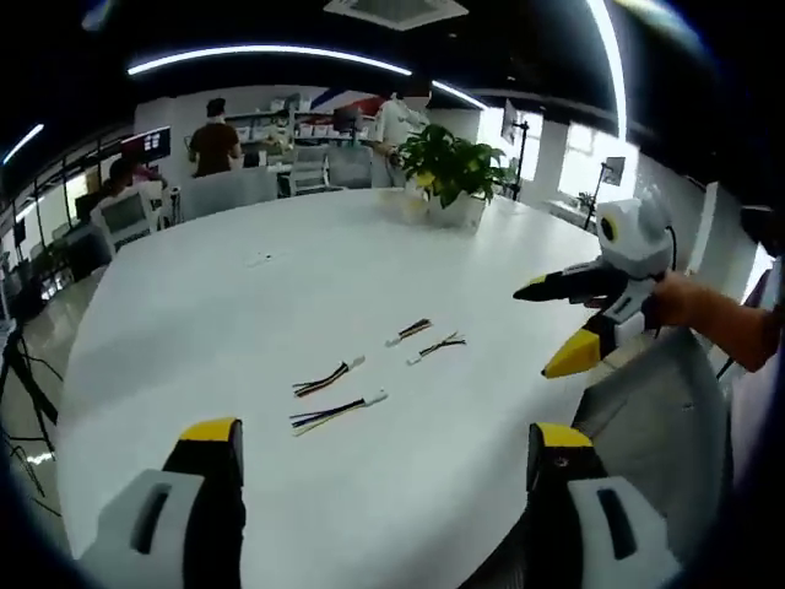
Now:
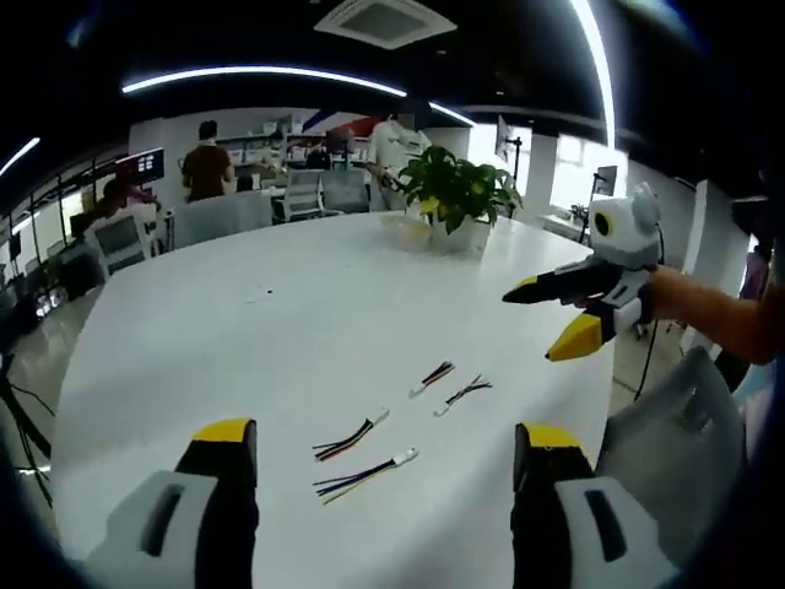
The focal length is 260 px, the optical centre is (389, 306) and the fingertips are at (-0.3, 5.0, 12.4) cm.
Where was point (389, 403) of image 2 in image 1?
[365, 350]
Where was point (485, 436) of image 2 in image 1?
[455, 386]
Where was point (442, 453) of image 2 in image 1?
[411, 397]
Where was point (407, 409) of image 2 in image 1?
[382, 356]
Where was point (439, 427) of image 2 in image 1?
[411, 374]
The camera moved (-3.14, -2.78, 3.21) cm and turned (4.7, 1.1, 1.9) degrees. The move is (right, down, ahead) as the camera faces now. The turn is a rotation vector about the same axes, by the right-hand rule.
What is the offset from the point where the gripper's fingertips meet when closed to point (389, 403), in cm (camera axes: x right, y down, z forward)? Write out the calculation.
Match in image 1: (365, 350)
Lens distortion: too large to triangulate
Estimated depth: about 27.9 cm
Right of the camera: about 0.0 cm
Down from the camera: about 11.0 cm
From the fingertips = (right, down, depth) - fingertips = (0.0, 11.0, 27.9) - (-0.3, 5.0, 12.4) = (0.3, 6.0, 15.5) cm
Between the fingers? no
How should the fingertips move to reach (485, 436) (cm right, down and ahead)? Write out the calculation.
Match in image 1: (455, 386)
Lens distortion: too large to triangulate
Estimated depth: about 24.1 cm
Right of the camera: about 10.3 cm
Down from the camera: about 14.0 cm
From the fingertips = (right, down, depth) - fingertips = (10.3, 14.0, 24.1) - (-0.3, 5.0, 12.4) = (10.6, 9.0, 11.7) cm
Between the fingers? no
